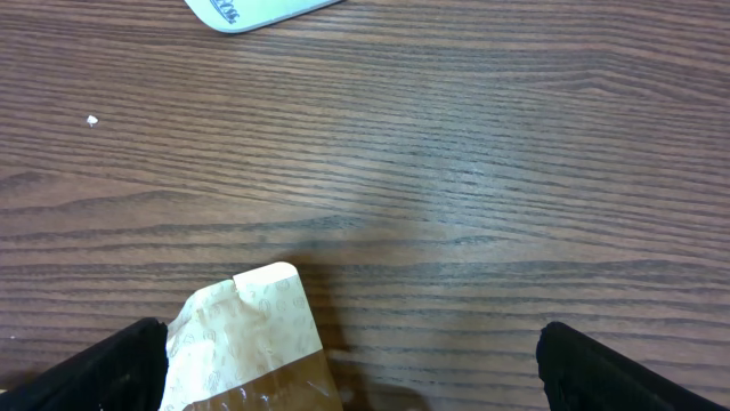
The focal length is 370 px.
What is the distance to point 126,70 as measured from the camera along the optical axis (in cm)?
21.2

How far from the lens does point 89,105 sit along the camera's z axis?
0.213 m

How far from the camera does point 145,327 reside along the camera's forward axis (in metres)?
0.083

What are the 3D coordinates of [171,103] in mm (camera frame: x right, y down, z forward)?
(-108, -57, 208)

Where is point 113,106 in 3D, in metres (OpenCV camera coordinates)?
(-0.143, -0.056, 0.211)

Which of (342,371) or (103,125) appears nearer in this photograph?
(342,371)

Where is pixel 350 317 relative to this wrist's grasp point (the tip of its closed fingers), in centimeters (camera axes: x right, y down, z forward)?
(-0.5, 2.5, 9.8)

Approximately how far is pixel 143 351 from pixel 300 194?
0.124 metres

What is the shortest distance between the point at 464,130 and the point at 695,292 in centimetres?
13.7

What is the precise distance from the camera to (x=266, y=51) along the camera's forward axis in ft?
0.673

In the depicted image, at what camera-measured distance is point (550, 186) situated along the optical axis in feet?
0.615

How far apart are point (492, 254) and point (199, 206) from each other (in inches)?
6.25

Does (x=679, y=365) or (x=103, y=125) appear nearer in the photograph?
(x=679, y=365)

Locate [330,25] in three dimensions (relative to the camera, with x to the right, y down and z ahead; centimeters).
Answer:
(-1.7, -9.8, 20.3)

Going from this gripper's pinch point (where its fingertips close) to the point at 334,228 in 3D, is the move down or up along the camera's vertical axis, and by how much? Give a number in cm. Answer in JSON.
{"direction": "up", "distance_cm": 2.2}

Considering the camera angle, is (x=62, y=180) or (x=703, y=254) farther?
(x=62, y=180)

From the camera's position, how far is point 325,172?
0.650 ft

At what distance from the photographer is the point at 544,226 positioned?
18.6 centimetres

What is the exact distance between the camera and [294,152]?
200mm

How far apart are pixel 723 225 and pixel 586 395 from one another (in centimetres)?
16.6

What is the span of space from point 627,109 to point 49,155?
31.9cm

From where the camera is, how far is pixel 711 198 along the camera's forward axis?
18.0 centimetres

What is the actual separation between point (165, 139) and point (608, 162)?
237 millimetres

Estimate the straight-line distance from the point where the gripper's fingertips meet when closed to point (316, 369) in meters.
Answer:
0.081

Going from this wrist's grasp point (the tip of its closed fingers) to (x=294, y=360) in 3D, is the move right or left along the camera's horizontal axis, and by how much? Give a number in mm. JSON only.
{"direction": "left", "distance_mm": 29}
